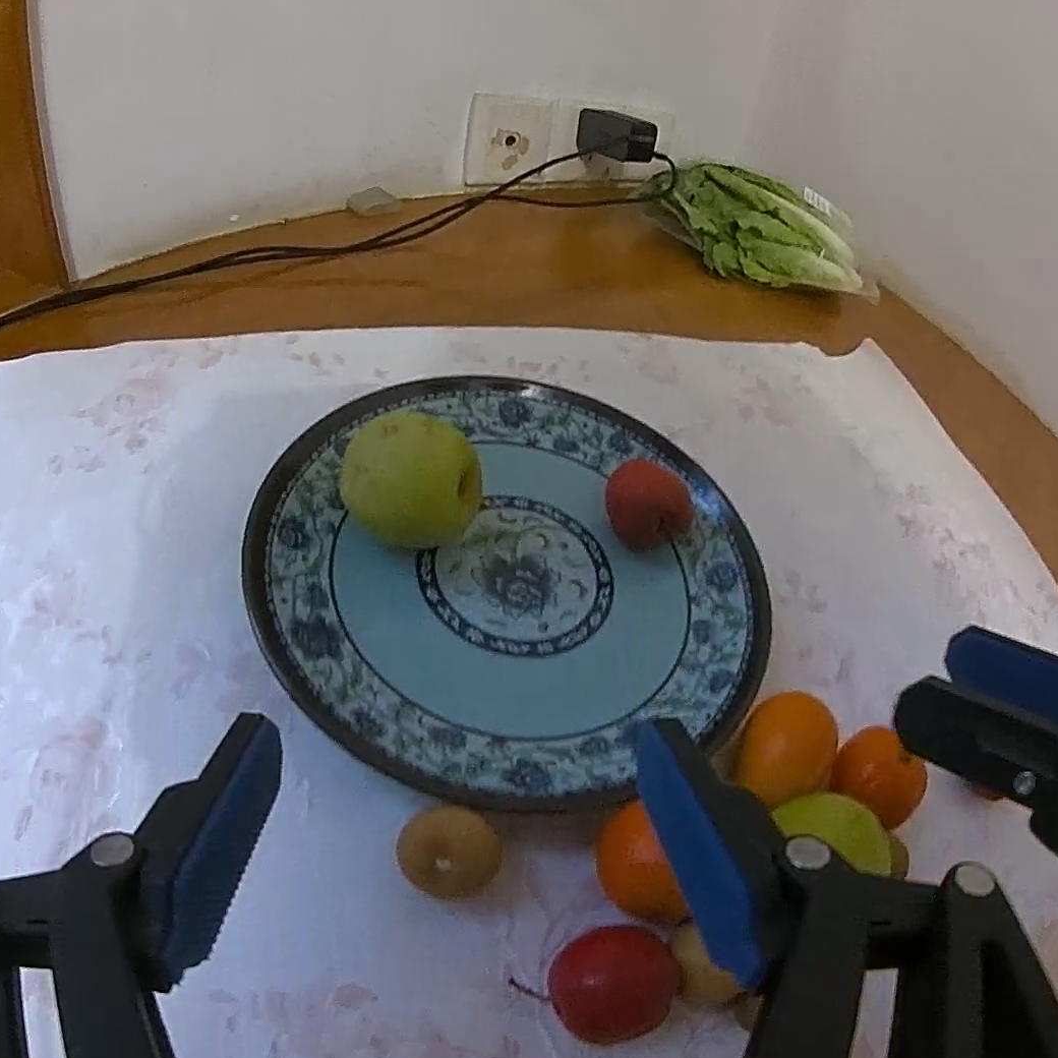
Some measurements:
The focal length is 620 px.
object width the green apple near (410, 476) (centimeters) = 4
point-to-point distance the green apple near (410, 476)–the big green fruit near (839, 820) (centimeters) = 15
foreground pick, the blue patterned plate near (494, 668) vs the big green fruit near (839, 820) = big green fruit
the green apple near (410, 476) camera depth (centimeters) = 18
